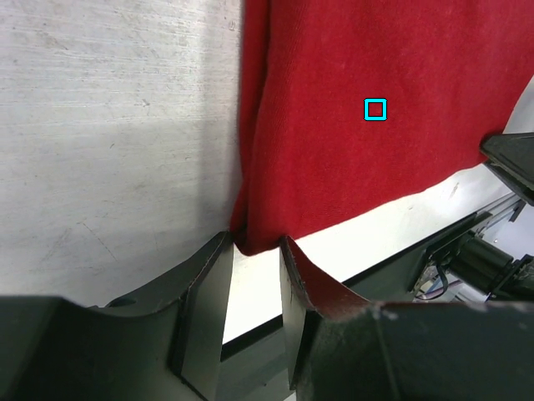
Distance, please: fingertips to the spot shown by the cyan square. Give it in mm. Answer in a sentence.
Right now, the spot shown by the cyan square is 92 mm from the gripper tips.

